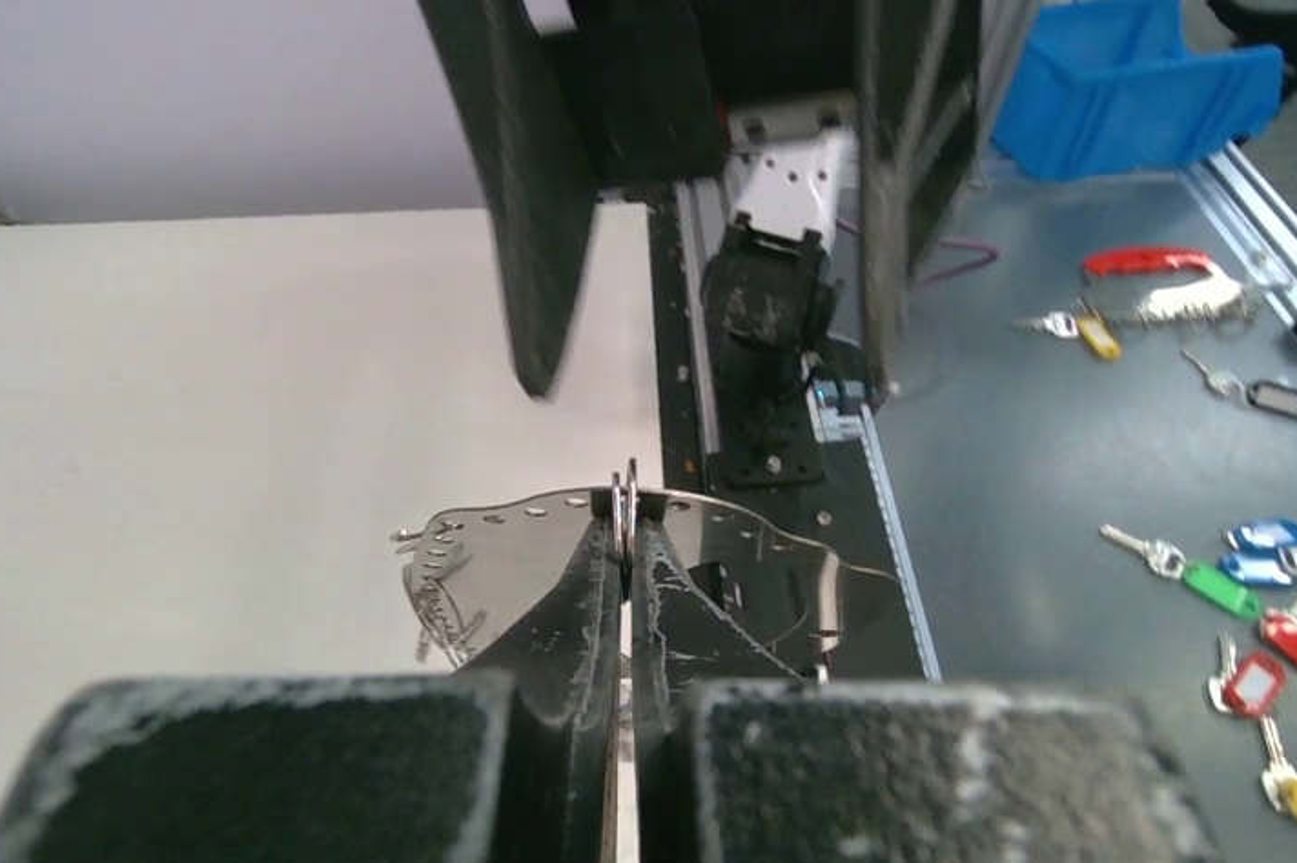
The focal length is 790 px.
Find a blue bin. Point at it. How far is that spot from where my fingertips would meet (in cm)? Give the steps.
Where the fingertips would meet: at (628, 533), depth ≈ 14.9 cm
Blue bin: at (1123, 104), depth ≈ 71.3 cm
Ahead = object depth - fingertip depth = 71.3 - 14.9 = 56.4 cm
Right of the fingertips ≈ 44.9 cm
Down from the fingertips ≈ -32.6 cm
Distance = √(ahead² + right² + down²) = √(56.4² + 44.9² + (-32.6)²) = 79.1 cm
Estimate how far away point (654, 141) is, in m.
0.215
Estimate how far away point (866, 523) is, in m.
0.545
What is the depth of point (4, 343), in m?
0.673
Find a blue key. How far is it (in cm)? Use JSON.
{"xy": [1266, 536], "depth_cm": 52.4}
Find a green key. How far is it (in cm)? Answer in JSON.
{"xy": [1203, 578], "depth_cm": 51.0}
